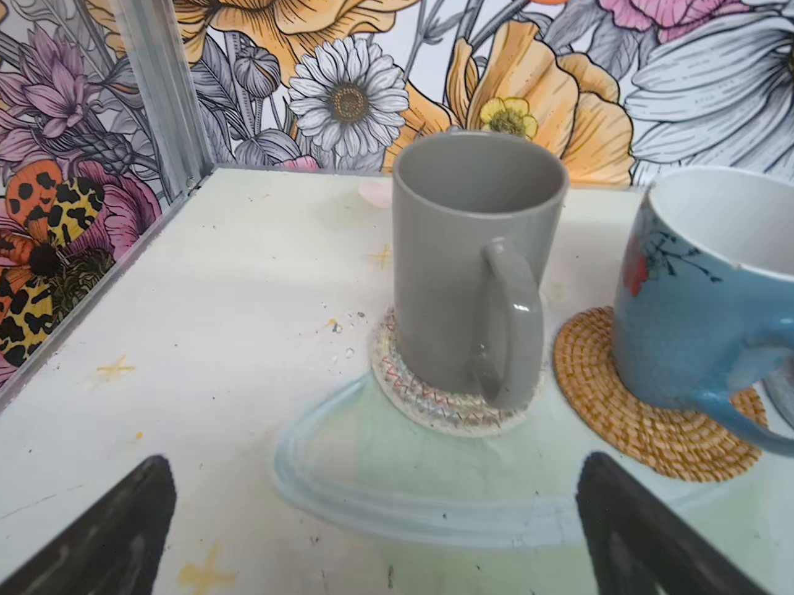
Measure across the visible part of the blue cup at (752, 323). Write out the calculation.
Actual size ≈ 11.5 cm
Endpoints: (731, 432), (781, 181)
Size in the image = √((781 − 731)² + (432 − 181)²) = 256 px
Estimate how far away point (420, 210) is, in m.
0.176
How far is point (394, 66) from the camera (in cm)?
42.1
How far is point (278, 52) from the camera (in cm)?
43.1
